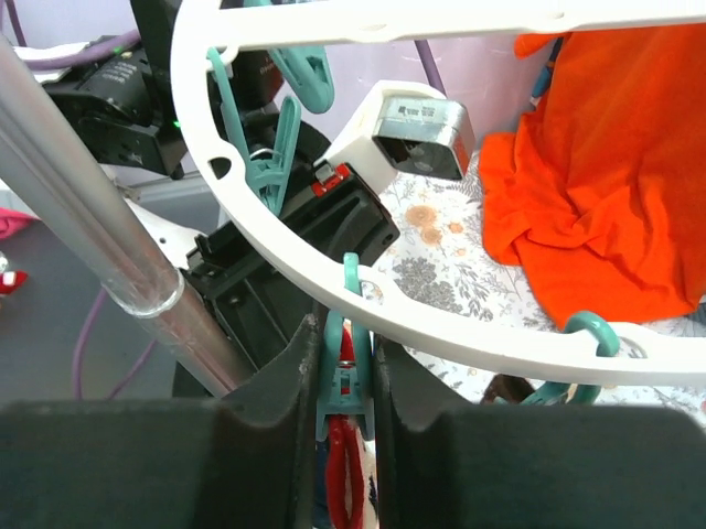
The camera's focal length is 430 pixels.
> How far off is pixel [496, 92] from whoever took this picture? In metres, please.
about 0.689 metres
> Please tell me the depth of pixel [450, 344] as seen from the camera. In metres, please.
about 0.107 metres
> depth from camera for pixel [214, 389]
In metres, please.
about 0.198 metres
> How far into the scene is pixel [337, 456], counting from the camera? In metres, please.
about 0.120 metres
> does pixel [268, 107] exceed 0.1 metres in distance from the camera
Yes or no?
yes
